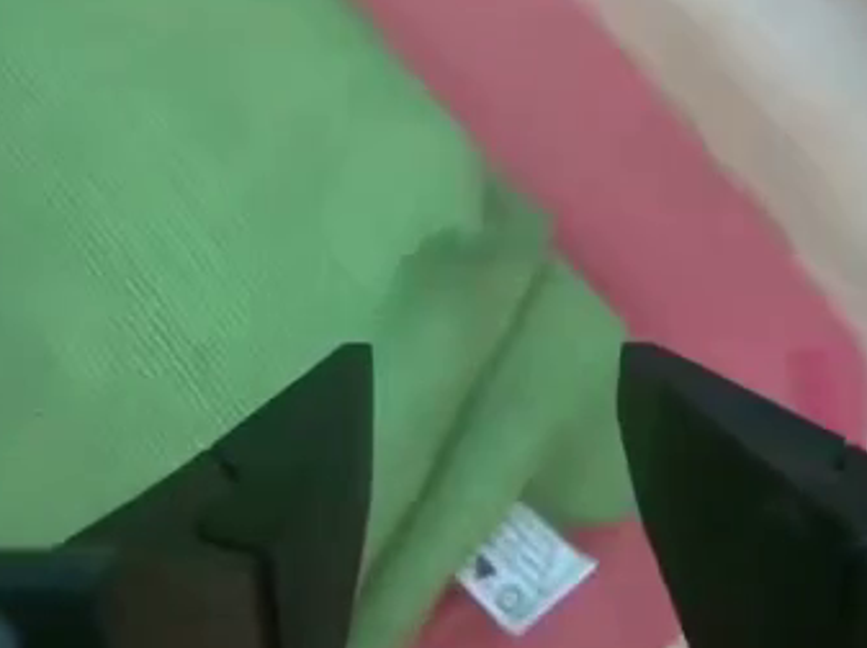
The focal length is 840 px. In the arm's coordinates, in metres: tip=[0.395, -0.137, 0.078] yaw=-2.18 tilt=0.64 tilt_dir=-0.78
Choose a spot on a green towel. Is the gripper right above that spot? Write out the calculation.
Green towel: at (81, 176)
Spot straight below the gripper: (430, 402)
Gap right in the image: about -0.077 m
Gap up in the image: about 0.050 m
Image right, in the arm's axes = (cos(yaw), sin(yaw)) = (cos(-2.18), sin(-2.18)) = (-0.572, -0.820)
Image up, in the arm's axes = (-sin(yaw), cos(yaw)) = (0.820, -0.572)
Move = gap right * image right + gap up * image up = -0.077 * (-0.572, -0.820) + 0.050 * (0.820, -0.572) = (0.085, 0.035) m
New position = tip + move = (0.395, -0.137) + (0.085, 0.035) = (0.480, -0.102) m
Length of the move = sqrt(0.085^2 + 0.035^2) = 0.092 m
Lined up (within 0.02 m)? 0.092 >= 0.02, so no
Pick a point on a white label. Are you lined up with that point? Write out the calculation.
White label: at (526, 569)
Spot straight below the gripper: (430, 402)
Gap right in the image: about 0.022 m
Gap up in the image: about -0.033 m
Image right, in the arm's axes = (cos(yaw), sin(yaw)) = (cos(-2.18), sin(-2.18)) = (-0.572, -0.820)
Image up, in the arm's axes = (-sin(yaw), cos(yaw)) = (0.820, -0.572)
Move = gap right * image right + gap up * image up = 0.022 * (-0.572, -0.820) + (-0.033) * (0.820, -0.572) = (-0.040, 0.001) m
New position = tip + move = (0.395, -0.137) + (-0.040, 0.001) = (0.355, -0.136) m
Length of the move = sqrt((-0.040)^2 + 0.001^2) = 0.040 m
Lined up (within 0.02 m)? 0.040 >= 0.02, so no
